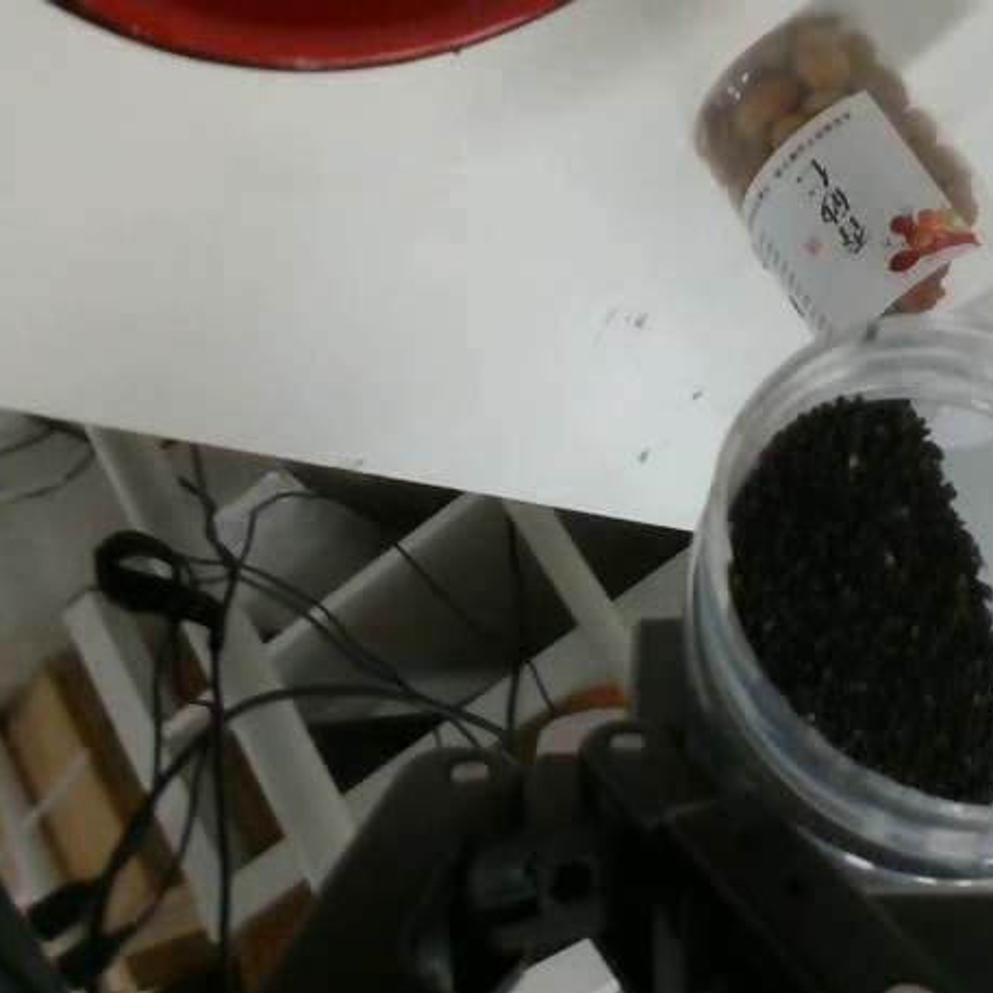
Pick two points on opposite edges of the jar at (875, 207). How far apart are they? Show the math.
Physical size ≈ 6.0 cm
Edge pixels: (780, 279), (952, 150)
Size in pixels = √((952 - 780)² + (279 - 150)²) = 215 px
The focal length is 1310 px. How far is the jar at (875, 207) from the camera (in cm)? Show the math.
Distance = focal length × physical size / size in pixels = 1310 × 6.0 / 215 = 36.6 cm
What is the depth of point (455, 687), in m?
1.751
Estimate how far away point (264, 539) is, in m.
1.554
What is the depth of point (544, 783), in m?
0.145
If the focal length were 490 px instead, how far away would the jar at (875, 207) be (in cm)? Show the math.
Distance = focal length × physical size / size in pixels = 490 × 6.0 / 215 = 13.7 cm
